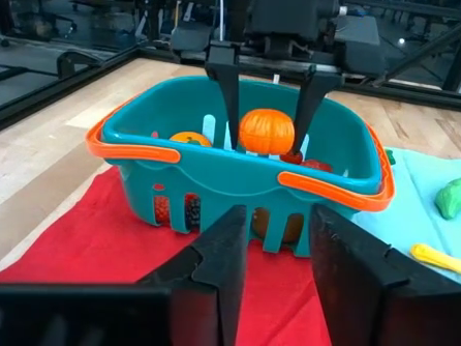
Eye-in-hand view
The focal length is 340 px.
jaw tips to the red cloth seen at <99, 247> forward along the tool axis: 13.5 centimeters
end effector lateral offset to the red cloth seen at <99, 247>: left: 13.3 centimeters
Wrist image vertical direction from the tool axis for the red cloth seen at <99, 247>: down
